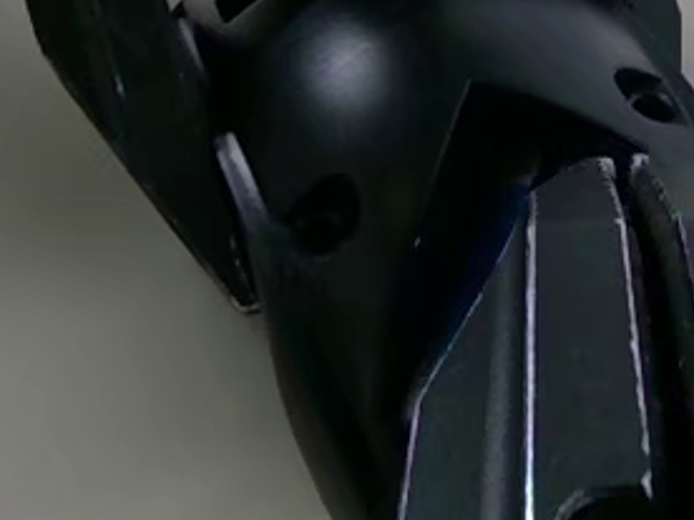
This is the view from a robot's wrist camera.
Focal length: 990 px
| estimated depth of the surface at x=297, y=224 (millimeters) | 120 |
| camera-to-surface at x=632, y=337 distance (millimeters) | 64 |
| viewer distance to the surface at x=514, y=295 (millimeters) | 70 |
